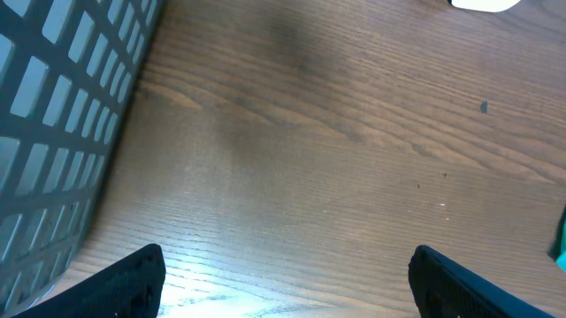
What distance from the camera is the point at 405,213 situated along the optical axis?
0.33 metres

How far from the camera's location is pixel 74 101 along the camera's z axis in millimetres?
162

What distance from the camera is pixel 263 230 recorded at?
0.30 m

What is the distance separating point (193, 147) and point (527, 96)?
0.43m

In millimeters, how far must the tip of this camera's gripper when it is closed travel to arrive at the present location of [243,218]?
209

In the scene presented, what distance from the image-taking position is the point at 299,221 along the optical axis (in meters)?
0.31

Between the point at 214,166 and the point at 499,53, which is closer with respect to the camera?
the point at 214,166

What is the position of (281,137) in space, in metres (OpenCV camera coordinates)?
(-0.004, -0.024, 0.312)

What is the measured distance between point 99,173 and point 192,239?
0.10 metres

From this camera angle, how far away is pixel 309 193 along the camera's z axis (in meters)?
0.31

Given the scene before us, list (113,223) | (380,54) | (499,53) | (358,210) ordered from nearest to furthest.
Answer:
(113,223)
(358,210)
(380,54)
(499,53)

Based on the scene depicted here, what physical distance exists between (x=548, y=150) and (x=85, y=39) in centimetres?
50.7

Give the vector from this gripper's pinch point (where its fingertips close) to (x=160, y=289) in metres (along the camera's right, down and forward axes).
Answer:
(-0.042, 0.011, 0.003)

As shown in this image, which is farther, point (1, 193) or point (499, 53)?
point (499, 53)

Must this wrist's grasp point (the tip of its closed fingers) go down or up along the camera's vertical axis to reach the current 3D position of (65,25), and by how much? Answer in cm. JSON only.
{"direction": "up", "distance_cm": 9.7}

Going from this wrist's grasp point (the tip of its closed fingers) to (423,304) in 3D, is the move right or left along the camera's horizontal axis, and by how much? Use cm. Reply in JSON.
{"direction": "right", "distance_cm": 4.3}

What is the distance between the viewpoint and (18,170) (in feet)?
0.43

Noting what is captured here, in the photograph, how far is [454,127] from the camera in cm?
35.1

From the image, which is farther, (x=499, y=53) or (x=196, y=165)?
(x=499, y=53)

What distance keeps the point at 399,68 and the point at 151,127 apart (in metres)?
0.29

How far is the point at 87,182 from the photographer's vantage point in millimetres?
216

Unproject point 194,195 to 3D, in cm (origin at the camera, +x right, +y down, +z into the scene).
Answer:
(-9.2, 3.7, 29.1)

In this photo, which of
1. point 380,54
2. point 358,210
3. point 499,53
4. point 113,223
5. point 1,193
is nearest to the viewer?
point 1,193

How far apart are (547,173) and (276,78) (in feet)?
1.22

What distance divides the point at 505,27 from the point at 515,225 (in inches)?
10.22

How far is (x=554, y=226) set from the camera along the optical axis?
364 millimetres

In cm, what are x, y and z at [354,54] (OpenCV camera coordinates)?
(8.1, -12.3, 33.6)
